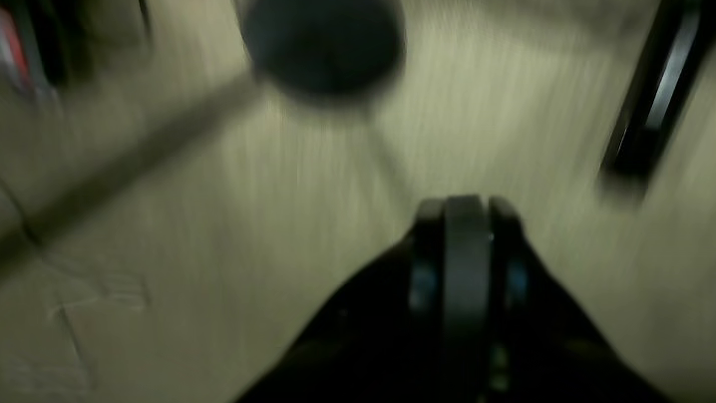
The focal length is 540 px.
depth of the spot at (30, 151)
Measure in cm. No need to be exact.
36 cm
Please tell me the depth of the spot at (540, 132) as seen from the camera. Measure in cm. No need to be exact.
26 cm
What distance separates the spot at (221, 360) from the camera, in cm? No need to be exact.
41 cm
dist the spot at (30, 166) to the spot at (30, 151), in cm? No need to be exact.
1 cm
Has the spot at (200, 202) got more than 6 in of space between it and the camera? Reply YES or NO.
YES
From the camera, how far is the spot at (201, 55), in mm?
297 mm
